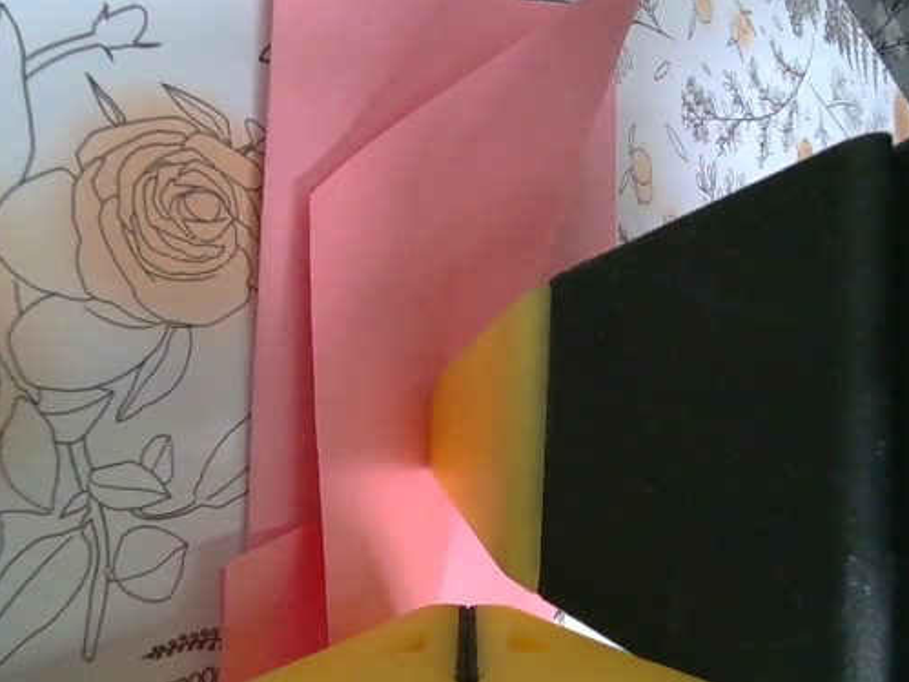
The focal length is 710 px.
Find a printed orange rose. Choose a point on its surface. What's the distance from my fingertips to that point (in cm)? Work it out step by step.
Where the fingertips would meet: at (468, 636), depth: about 9.4 cm
Printed orange rose: at (150, 230), depth: about 8.6 cm
Forward = object depth - fingertip depth = 8.6 - 9.4 = -0.8 cm
Right of the fingertips: about -3.9 cm
Down from the fingertips: about -5.2 cm
Distance = sqrt(forward^2 + right^2 + down^2) = sqrt((-0.8)^2 + (-3.9)^2 + (-5.2)^2) = 6.5 cm
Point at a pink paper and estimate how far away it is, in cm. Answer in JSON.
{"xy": [441, 110], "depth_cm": 12.1}
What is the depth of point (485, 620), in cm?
8.3
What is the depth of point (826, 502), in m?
0.07
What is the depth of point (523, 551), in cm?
8.1
